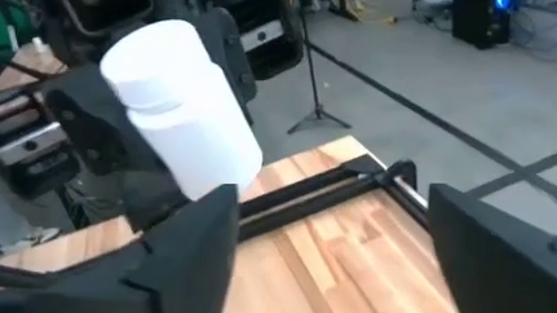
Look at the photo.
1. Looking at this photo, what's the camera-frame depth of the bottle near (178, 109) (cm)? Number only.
14.8
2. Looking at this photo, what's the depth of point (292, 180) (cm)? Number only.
79.1
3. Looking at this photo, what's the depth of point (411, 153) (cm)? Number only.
231.8
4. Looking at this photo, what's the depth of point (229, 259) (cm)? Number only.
9.7
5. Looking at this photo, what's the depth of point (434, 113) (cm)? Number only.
262.3
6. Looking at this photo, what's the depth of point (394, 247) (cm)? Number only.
61.4
